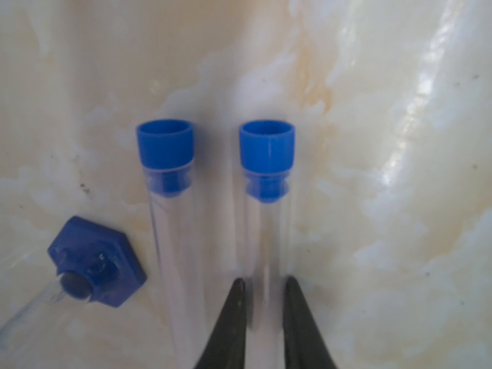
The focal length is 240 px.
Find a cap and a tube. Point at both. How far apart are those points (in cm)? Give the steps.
Cap: at (157, 155), depth ≈ 6.9 cm
Tube: at (182, 282), depth ≈ 9.8 cm
Difference across the image ≈ 4.8 cm
Depth difference = 9.8 - 6.9 = 2.9 cm
Straight-line distance = √(difference across the image² + depth difference²) = √(4.8² + 2.9²) = 5.6 cm
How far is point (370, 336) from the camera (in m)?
0.097
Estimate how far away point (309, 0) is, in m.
0.061
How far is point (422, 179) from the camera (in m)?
0.073
